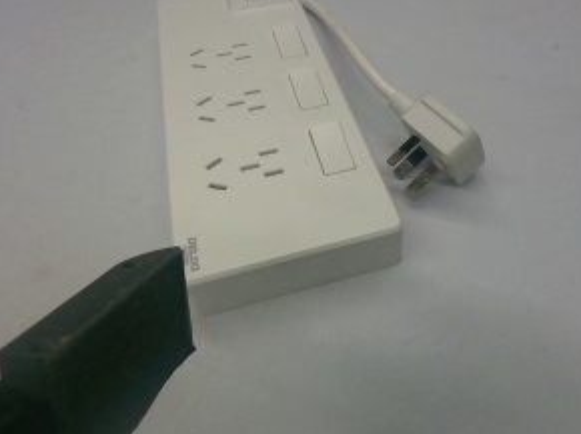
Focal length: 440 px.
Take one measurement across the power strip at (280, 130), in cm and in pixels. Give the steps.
True size ≈ 8.2 cm
Edge pixels: (169, 160), (349, 112)
Size in pixels = √((349 - 169)² + (160 - 112)²) = 186 px
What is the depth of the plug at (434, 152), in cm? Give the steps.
True size ≈ 3.9 cm
Edge pixels: (405, 109), (453, 180)
Size in pixels = √((453 - 405)² + (180 - 109)²) = 86 px
Depth = focal length · true size / size in pixels = 440 · 3.9 / 86 = 20.0 cm
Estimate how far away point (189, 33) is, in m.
0.247
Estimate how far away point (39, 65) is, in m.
0.272
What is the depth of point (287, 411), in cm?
14.9
